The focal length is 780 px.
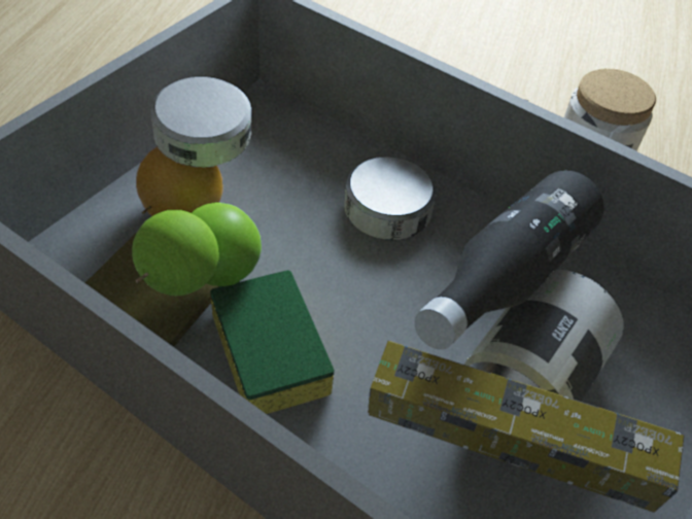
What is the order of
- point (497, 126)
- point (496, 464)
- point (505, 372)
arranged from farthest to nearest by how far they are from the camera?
point (497, 126)
point (496, 464)
point (505, 372)

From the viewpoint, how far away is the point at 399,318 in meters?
0.675

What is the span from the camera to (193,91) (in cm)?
67.6

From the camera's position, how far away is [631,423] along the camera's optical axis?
1.634 feet

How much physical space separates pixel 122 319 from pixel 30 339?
170 mm

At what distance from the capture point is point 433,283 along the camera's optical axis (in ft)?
2.308

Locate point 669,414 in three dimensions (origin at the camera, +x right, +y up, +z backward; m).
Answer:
(0.261, -0.125, -0.633)

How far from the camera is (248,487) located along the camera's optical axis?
1.757ft

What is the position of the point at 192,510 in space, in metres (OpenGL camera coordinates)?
(-0.110, -0.179, -0.553)

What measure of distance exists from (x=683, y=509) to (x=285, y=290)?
344mm

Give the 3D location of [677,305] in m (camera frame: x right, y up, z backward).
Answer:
(0.299, -0.041, -0.708)

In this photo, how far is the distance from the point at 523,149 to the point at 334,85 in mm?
217

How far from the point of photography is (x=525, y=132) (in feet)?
2.308

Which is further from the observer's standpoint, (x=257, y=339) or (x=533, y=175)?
(x=533, y=175)

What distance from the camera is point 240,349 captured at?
0.601m

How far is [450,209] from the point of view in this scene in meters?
0.767

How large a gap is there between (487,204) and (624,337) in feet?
0.606

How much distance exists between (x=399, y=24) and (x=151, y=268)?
1.844ft

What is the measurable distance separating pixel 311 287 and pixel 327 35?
26.4 cm

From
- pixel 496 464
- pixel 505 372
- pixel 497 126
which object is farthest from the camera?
pixel 497 126

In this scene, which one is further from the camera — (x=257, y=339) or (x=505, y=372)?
(x=257, y=339)

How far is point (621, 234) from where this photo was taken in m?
0.708
